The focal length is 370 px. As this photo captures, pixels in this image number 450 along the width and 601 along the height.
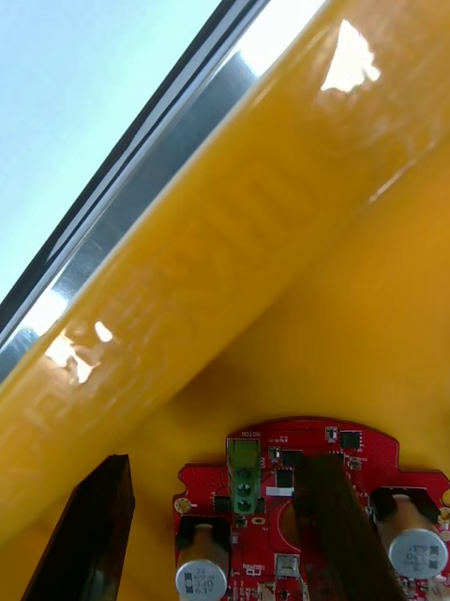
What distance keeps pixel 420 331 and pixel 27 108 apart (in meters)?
0.13

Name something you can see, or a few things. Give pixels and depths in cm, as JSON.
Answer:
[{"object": "round red circuit board", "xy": [258, 531], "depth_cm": 12.4}]

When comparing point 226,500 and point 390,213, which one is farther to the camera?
point 226,500

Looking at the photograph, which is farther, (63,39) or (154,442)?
(154,442)

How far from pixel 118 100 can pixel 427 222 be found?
0.09 metres

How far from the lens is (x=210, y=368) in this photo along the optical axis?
0.380 ft

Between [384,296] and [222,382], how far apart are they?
0.180 feet

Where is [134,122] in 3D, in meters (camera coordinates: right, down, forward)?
(-0.023, -0.047, 0.101)

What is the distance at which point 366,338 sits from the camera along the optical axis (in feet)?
0.36

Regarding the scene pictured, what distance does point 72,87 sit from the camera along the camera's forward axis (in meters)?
0.10

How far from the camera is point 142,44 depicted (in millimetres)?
96

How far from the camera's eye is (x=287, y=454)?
0.389 ft

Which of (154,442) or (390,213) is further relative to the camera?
(154,442)

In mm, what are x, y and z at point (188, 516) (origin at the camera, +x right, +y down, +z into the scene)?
(-9, 78, 126)

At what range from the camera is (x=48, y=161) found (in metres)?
0.11

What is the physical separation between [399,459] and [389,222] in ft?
0.25

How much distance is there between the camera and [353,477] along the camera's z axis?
0.12 meters

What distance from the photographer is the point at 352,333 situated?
0.356 ft
